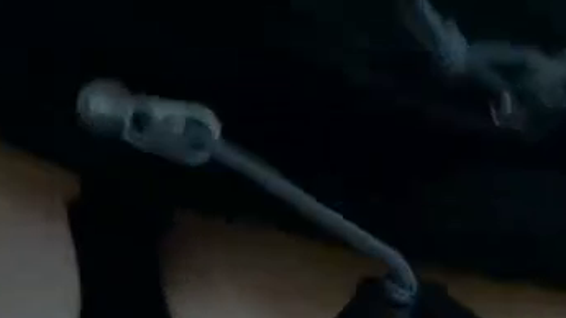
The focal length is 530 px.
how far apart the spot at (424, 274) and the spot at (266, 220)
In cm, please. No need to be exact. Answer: 5cm
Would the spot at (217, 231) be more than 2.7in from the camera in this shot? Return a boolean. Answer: true
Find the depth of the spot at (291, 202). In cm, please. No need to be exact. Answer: 16cm
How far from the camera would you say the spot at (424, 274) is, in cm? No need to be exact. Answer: 16cm
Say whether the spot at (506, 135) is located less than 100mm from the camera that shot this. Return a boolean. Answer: false
